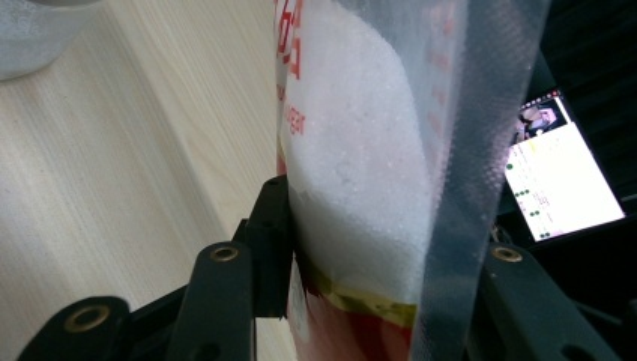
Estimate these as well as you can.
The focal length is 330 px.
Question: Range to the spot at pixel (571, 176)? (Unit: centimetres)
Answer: 137.8 cm

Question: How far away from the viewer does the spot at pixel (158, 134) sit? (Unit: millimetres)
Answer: 246 mm

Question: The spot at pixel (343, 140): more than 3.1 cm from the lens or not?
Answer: Yep

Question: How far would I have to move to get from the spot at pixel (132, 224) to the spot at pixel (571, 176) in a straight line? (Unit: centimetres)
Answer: 167.7 cm

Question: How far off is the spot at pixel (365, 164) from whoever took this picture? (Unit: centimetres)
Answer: 6.3 cm

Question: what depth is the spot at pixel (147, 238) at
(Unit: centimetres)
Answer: 20.7 cm

